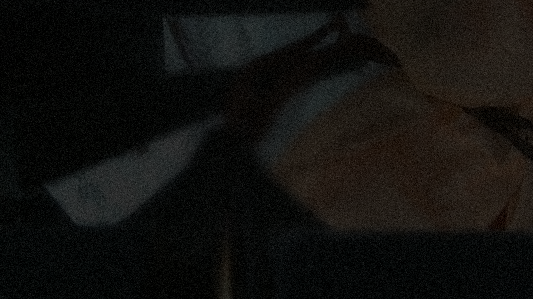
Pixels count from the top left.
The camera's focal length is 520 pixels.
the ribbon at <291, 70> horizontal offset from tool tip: 0.020 m right
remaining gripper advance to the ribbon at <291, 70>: 0.024 m
